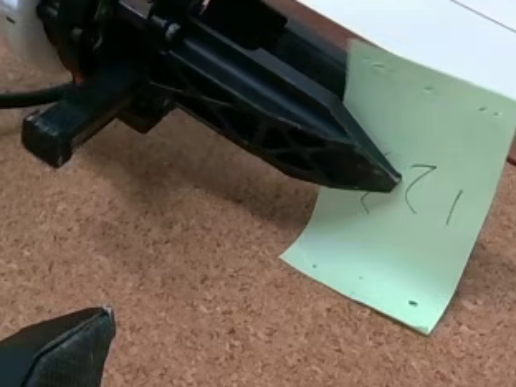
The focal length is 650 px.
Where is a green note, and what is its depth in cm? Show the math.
Pixel: (394, 250)
Endpoints: (354, 297), (440, 73)
Apparent size = √((440 − 354)² + (297 − 73)²) = 240 px
Physical size ≈ 6.7 cm
Distance = focal length × physical size ÷ apparent size = 650 × 6.7 ÷ 240 = 18.1 cm
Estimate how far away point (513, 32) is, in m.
0.315
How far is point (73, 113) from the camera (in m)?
0.157
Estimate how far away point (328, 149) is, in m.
0.177
